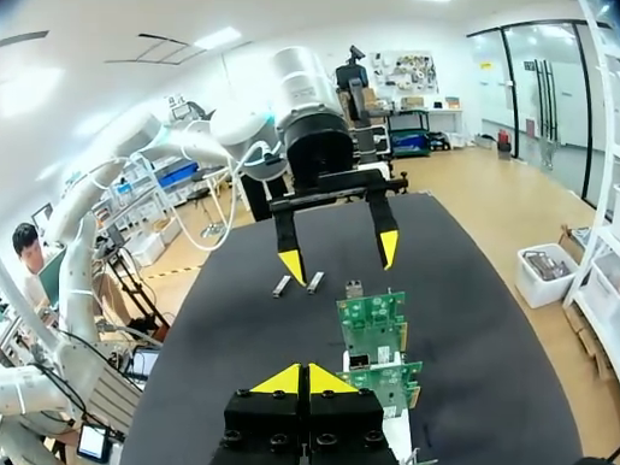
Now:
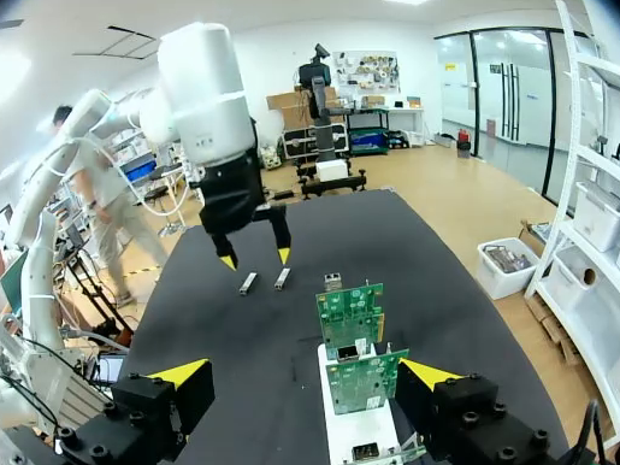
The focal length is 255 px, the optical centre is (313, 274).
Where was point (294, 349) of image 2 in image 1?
[323, 353]
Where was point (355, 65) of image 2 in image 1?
[392, 66]
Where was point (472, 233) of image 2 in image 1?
[512, 238]
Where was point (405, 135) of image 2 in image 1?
[445, 136]
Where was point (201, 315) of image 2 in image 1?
[235, 315]
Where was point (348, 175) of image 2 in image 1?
[390, 177]
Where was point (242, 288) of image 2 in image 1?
[275, 291]
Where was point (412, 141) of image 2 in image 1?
[453, 143]
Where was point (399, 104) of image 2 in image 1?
[438, 104]
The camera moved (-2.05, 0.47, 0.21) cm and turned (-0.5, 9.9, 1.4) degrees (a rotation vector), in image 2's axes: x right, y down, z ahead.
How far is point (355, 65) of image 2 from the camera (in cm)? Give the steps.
Same point in image 1: (392, 66)
Lens distortion: too large to triangulate
Depth ≈ 264.2 cm
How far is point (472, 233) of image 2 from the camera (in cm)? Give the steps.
Same point in image 1: (512, 238)
Lens distortion: too large to triangulate
Depth ≈ 168.5 cm
